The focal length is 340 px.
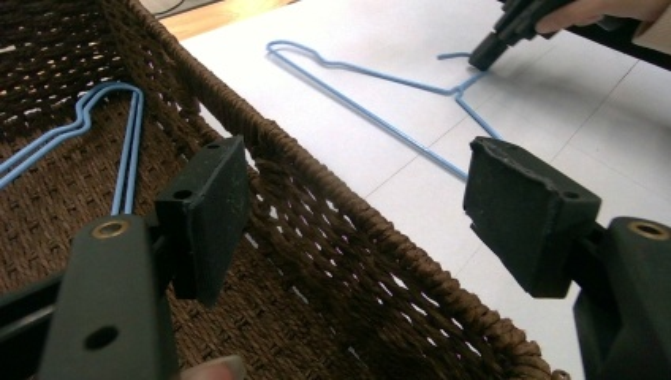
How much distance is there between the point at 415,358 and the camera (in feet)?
0.493

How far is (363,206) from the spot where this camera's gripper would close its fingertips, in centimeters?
3.2

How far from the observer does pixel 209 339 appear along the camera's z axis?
0.673 ft

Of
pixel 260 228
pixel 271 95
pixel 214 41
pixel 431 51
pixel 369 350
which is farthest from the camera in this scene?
pixel 431 51

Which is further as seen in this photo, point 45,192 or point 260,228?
point 45,192

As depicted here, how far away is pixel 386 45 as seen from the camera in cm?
43.6

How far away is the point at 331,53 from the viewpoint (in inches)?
16.30

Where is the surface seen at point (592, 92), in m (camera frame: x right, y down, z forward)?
(0.311, -0.118, 0.412)

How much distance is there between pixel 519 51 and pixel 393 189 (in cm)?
32.0

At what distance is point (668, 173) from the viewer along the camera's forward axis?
1.108 feet

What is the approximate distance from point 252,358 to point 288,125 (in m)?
0.206

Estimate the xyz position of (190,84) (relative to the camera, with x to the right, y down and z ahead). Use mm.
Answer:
(-87, -64, 206)

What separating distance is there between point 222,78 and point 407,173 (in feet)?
0.722

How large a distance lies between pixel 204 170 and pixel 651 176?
420 millimetres

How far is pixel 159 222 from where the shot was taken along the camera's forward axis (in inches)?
3.06

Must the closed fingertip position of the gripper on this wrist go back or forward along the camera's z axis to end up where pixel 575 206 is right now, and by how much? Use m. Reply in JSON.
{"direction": "back", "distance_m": 0.032}

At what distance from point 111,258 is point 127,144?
25.9 cm

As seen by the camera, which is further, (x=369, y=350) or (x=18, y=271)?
(x=18, y=271)

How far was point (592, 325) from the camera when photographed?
0.232 ft

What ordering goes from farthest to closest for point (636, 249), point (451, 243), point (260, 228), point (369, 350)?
point (451, 243) → point (260, 228) → point (369, 350) → point (636, 249)

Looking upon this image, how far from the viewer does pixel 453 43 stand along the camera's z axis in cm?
45.5

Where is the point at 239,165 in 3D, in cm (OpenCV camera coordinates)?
(-3.0, -0.8, 10.6)

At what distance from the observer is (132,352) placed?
1.85 inches

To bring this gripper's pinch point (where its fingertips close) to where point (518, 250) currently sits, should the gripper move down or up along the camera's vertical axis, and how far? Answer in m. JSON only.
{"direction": "down", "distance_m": 0.021}

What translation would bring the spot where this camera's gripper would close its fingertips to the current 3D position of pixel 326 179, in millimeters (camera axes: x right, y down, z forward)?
(-8, 0, 38)

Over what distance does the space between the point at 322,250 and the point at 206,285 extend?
9.3 centimetres

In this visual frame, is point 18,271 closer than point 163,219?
No
